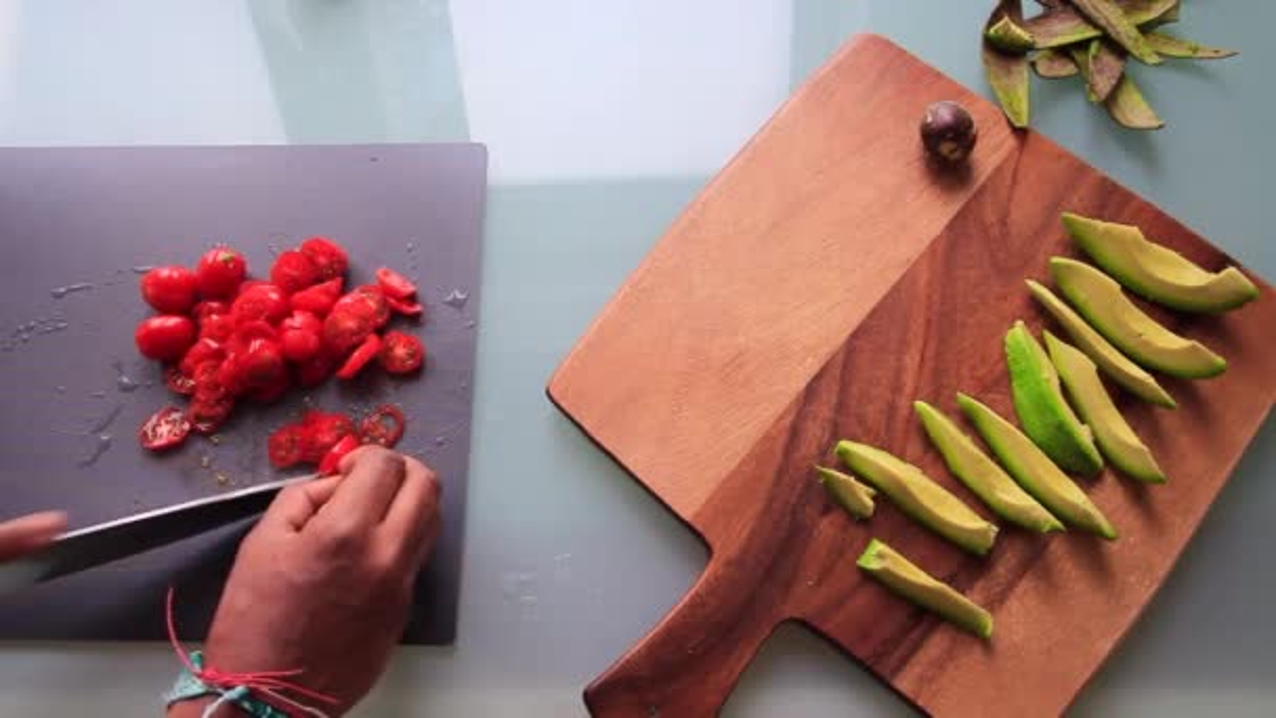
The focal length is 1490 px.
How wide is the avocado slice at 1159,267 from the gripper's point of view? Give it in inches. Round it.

Around 1 inch.

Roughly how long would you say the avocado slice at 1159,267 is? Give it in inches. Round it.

Around 4 inches.

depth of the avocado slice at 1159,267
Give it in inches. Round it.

Around 30 inches.

